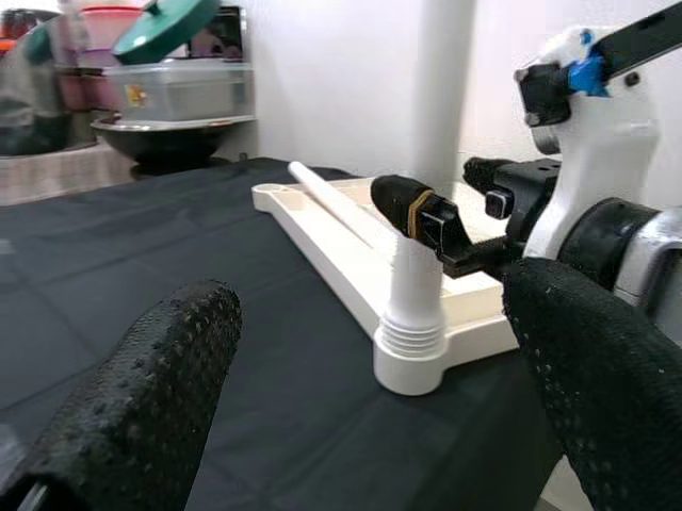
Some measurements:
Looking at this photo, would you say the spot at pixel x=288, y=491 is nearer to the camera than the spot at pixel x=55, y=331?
yep
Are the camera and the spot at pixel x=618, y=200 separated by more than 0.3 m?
nope
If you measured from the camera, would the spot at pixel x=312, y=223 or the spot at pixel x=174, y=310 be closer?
spot at pixel x=174, y=310
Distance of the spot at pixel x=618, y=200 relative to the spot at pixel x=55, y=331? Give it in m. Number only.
0.432
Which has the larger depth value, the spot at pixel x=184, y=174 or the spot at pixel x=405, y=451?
spot at pixel x=184, y=174
